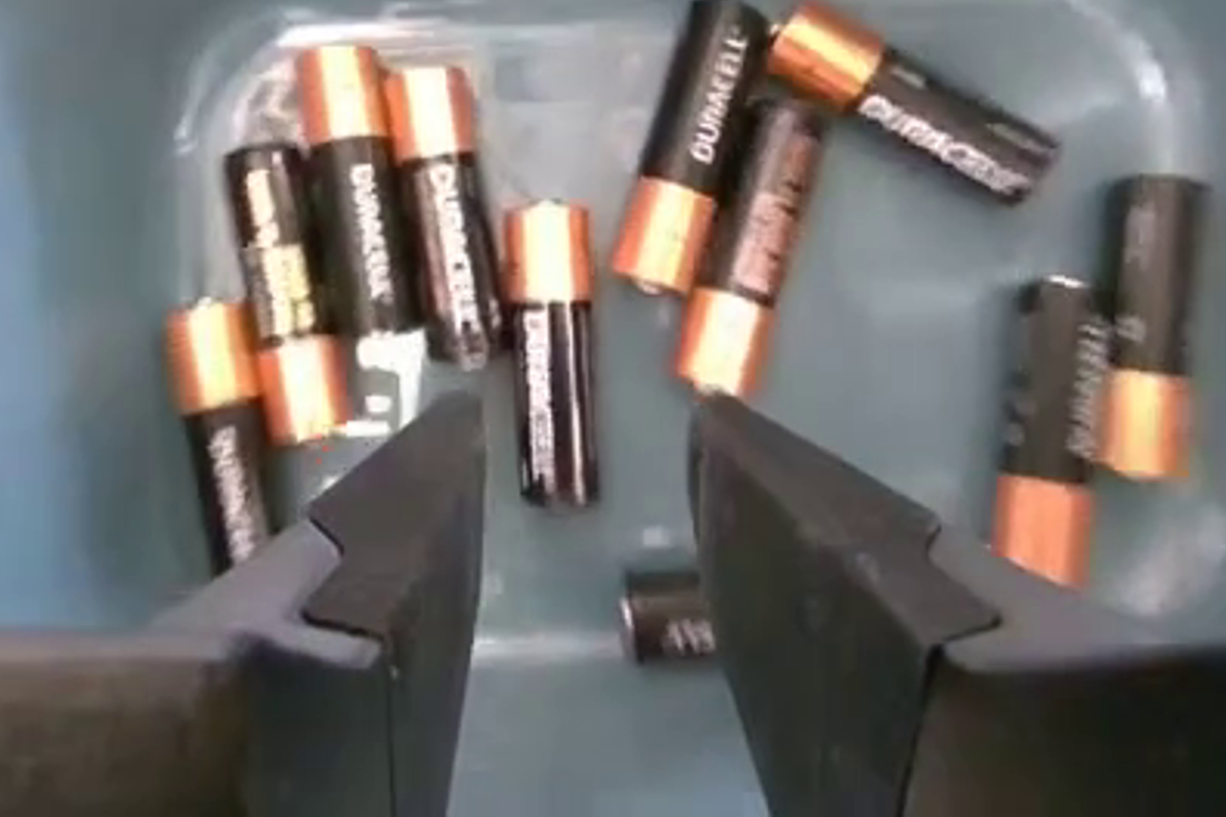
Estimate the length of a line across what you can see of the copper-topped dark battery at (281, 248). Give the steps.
Real size ≈ 4.9 cm
Edge pixels: (264, 143), (313, 436)
Apparent size = √((313 - 264)² + (436 - 143)²) = 297 px
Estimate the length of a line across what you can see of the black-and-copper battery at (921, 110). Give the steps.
Real size ≈ 4.9 cm
Edge pixels: (780, 26), (1038, 180)
Apparent size = √((1038 - 780)² + (180 - 26)²) = 300 px
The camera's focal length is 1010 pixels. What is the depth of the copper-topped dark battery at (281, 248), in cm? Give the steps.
Depth = focal length × real size / apparent size = 1010 × 4.9 / 297 = 16.7 cm
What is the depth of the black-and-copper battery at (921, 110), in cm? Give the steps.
Depth = focal length × real size / apparent size = 1010 × 4.9 / 300 = 16.5 cm
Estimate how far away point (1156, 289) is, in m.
0.16
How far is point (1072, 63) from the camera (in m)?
0.18
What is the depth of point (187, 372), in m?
0.16
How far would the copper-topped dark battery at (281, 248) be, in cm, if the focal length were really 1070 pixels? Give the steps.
Depth = focal length × real size / apparent size = 1070 × 4.9 / 297 = 17.7 cm
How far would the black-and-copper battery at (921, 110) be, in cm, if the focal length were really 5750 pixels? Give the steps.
Depth = focal length × real size / apparent size = 5750 × 4.9 / 300 = 93.9 cm
